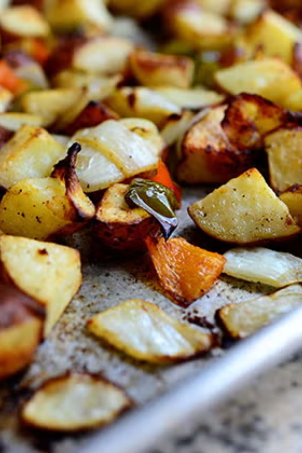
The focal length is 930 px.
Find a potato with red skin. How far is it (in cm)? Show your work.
Location: (123, 222)
Edges: (104, 195), (143, 249)
Size in the image = √((143 - 104)² + (249 - 195)²) = 67 px
True size ≈ 2.5 cm
Depth = focal length × true size / size in the image = 930 × 2.5 / 67 = 34.7 cm
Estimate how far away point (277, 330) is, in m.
0.298
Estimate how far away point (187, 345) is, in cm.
31.3
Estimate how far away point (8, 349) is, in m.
0.291
